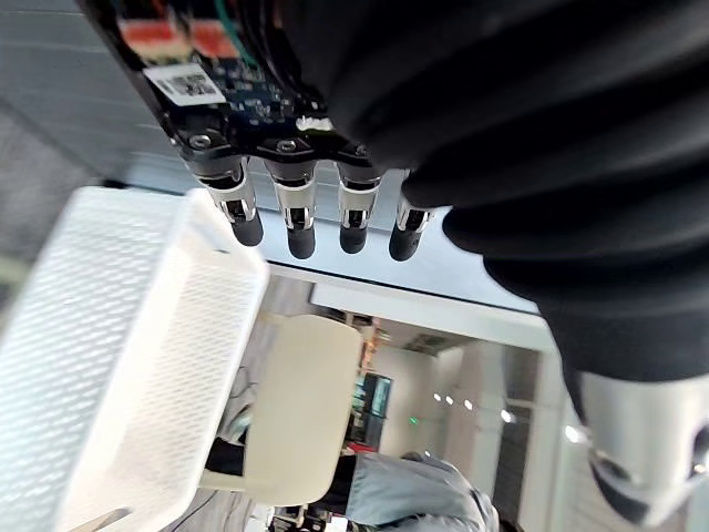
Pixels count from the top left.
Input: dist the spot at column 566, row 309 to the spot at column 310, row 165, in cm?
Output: About 11.2 cm
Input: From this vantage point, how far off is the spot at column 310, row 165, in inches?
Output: About 5.8 in
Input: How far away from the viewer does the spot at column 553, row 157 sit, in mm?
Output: About 63 mm
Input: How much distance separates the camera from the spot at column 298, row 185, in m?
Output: About 0.160 m
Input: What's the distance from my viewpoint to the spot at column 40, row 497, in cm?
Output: About 25.5 cm
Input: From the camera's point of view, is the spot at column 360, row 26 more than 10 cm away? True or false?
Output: False
